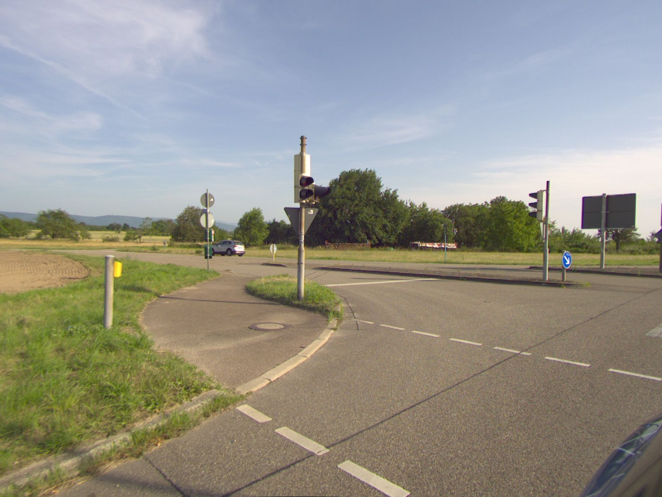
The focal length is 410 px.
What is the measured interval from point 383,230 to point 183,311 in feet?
235

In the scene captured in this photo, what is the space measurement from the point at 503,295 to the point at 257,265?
1695 centimetres

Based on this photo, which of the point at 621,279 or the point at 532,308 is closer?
the point at 532,308

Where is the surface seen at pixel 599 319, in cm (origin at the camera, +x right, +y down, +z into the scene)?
(528, 134, 856)

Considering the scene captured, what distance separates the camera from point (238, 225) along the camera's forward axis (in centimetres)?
6783

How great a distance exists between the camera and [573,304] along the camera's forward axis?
407 inches

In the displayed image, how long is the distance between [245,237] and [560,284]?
55683 mm

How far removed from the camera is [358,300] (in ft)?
34.9

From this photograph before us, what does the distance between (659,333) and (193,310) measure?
8.35 meters

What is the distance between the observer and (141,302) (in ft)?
29.2

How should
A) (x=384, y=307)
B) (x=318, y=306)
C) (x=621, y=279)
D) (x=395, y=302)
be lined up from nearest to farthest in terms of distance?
(x=318, y=306) → (x=384, y=307) → (x=395, y=302) → (x=621, y=279)

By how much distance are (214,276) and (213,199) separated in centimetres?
323

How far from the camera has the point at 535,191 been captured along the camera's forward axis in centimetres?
1664

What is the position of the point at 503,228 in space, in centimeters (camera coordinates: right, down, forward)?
(2887, -326, 7176)

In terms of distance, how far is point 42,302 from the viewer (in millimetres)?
7532

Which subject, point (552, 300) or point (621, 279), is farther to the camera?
point (621, 279)

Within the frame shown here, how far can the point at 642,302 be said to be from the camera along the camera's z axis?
1100cm

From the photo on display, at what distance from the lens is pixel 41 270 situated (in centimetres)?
2097

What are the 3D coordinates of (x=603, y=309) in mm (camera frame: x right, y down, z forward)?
(6148, 1316, 9854)

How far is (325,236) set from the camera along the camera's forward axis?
262ft

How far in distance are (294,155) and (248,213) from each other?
58.5 meters

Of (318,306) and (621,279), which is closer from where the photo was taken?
(318,306)

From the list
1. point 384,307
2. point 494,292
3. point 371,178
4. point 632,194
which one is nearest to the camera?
point 384,307
